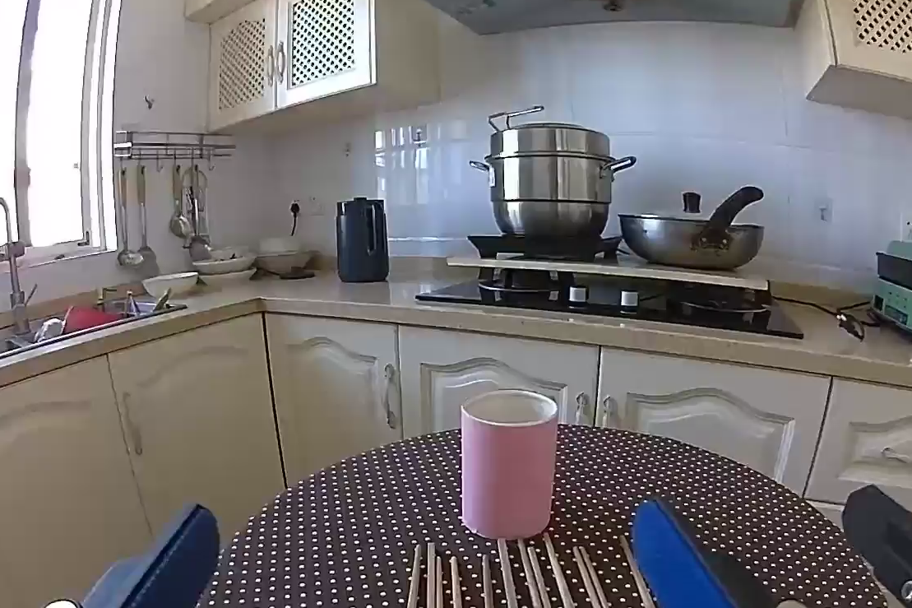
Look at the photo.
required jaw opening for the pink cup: 8 cm.
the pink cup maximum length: 13 cm.
